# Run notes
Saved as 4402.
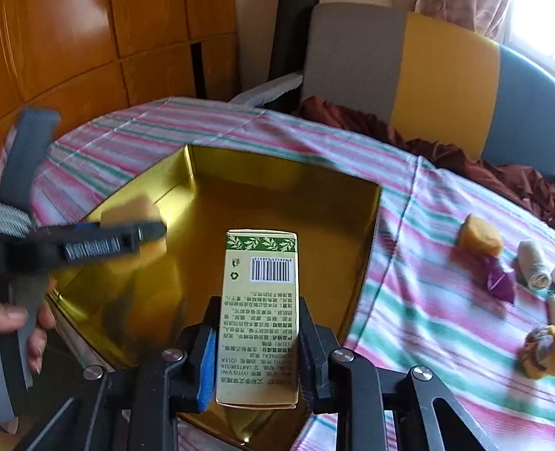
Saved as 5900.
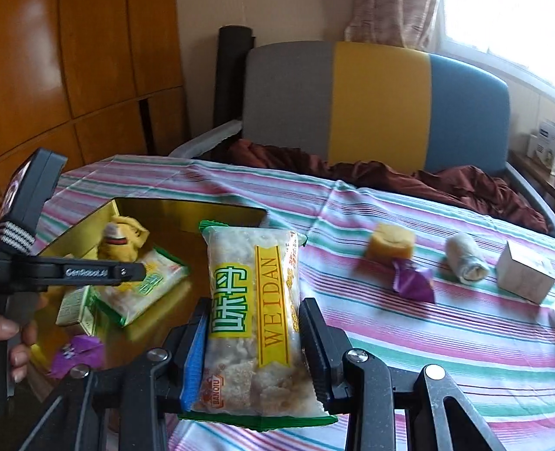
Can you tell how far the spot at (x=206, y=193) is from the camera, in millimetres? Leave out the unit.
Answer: 472
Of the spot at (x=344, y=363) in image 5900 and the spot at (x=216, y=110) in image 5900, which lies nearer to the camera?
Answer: spot at (x=344, y=363) in image 5900
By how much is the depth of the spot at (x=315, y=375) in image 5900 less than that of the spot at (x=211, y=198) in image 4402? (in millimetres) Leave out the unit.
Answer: 259
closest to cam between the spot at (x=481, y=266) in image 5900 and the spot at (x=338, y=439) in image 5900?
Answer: spot at (x=338, y=439) in image 5900
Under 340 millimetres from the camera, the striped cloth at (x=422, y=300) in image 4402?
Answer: Yes
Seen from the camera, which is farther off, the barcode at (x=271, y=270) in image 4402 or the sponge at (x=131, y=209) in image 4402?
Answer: sponge
